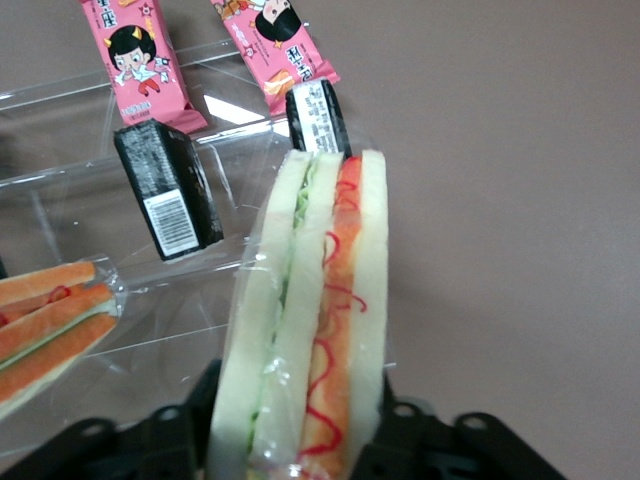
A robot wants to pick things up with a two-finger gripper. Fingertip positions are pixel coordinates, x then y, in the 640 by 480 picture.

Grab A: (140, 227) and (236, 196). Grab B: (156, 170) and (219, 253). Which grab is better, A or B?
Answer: A

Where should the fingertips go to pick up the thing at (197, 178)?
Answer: [[115, 196], [244, 189]]

